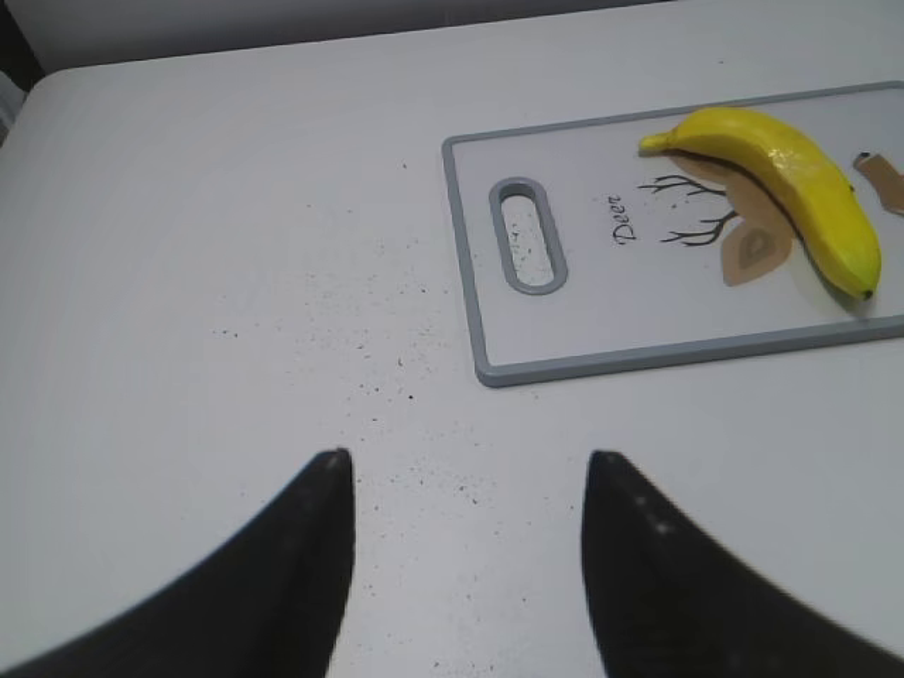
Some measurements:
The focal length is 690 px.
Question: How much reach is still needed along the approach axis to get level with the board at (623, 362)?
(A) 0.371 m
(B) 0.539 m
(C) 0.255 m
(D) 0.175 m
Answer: C

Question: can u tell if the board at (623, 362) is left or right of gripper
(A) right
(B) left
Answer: A

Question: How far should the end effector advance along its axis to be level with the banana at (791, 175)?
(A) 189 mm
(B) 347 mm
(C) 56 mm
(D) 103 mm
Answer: B

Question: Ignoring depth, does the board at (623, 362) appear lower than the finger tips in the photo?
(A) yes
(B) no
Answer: B

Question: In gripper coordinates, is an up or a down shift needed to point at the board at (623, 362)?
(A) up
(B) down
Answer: B

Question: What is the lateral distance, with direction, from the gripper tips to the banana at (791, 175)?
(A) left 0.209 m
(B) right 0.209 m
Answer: B

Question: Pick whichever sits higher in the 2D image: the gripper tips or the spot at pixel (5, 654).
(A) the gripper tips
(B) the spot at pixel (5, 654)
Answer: A

